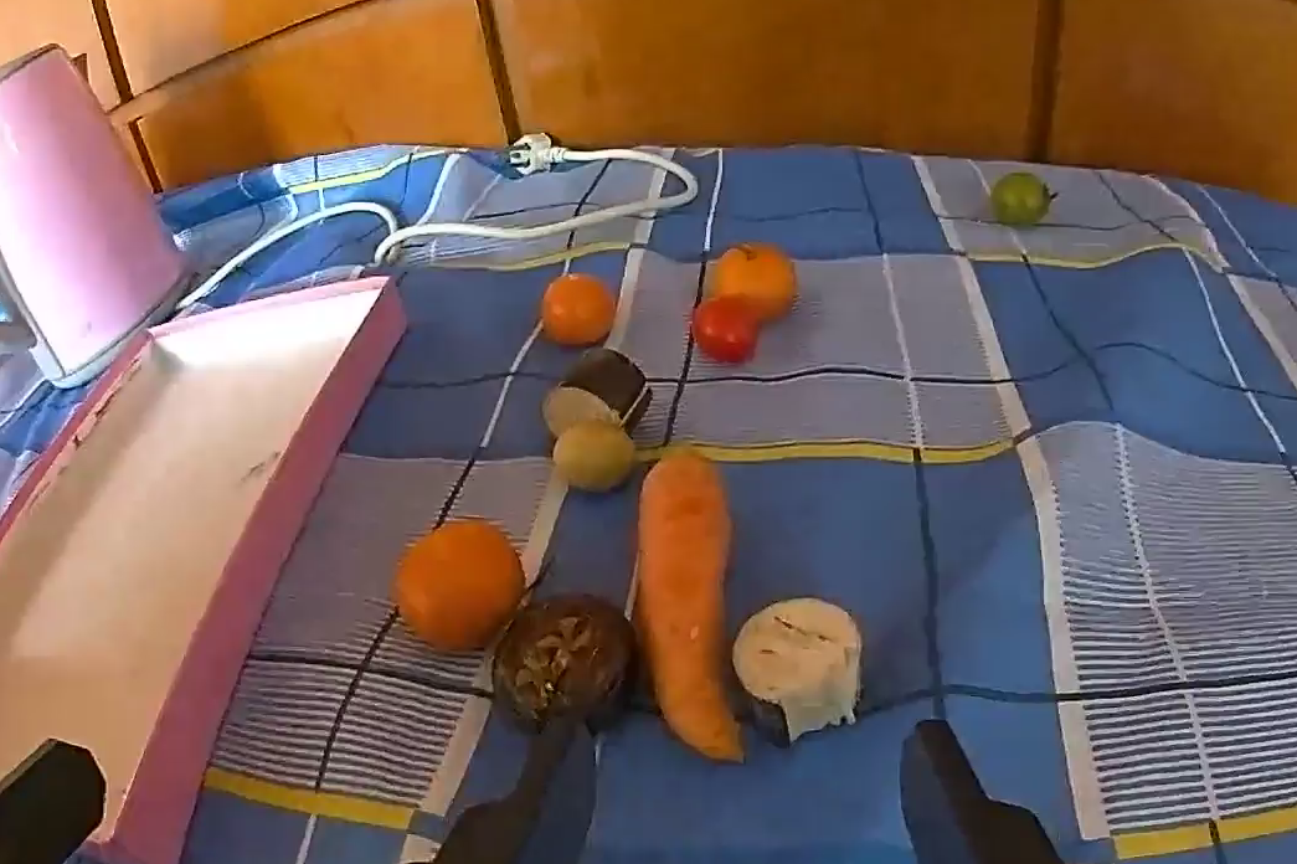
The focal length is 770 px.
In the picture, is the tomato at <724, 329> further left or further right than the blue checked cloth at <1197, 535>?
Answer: left
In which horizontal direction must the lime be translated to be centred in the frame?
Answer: left
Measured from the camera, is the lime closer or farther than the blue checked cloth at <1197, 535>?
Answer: farther
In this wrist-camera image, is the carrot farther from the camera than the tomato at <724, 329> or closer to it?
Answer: closer
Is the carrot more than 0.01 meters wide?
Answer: yes
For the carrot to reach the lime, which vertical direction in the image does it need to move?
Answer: up
